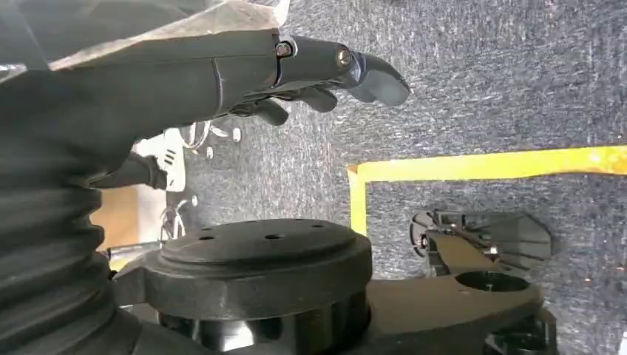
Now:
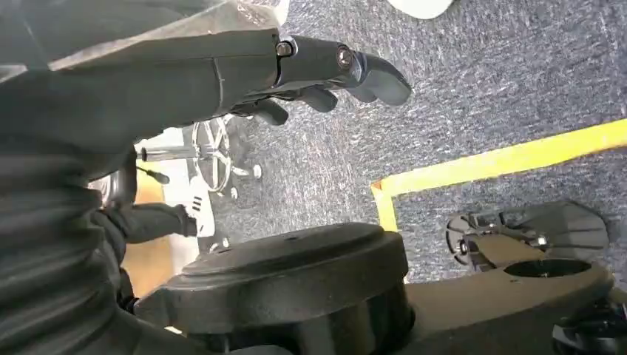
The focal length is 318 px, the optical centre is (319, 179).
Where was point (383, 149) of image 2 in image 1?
[365, 135]
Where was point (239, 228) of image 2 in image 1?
[211, 189]
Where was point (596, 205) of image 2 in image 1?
[547, 221]
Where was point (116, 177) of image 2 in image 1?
hidden
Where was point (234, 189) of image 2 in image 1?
[210, 148]
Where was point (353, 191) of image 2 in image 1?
[329, 171]
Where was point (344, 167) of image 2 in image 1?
[324, 146]
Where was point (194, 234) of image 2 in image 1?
[163, 188]
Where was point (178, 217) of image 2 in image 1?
[148, 168]
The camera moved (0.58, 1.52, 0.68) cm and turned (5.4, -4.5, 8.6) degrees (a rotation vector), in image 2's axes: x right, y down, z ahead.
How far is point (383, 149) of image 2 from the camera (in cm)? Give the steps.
In image 1: (365, 135)
Lens distortion: small
With the camera's turn undone = (365, 135) rotated by (-5.4, 4.5, -8.6) degrees = (385, 156)
Shift in y = 156 - 149 = 7 px, too small to triangulate
Estimated depth ≈ 68.5 cm
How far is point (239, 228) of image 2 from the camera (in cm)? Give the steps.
In image 1: (211, 189)
Lens distortion: small
With the camera's turn undone = (211, 189) rotated by (-5.4, 4.5, -8.6) degrees = (242, 233)
Shift in y = 233 - 228 = 5 px, too small to triangulate
Estimated depth ≈ 115.4 cm
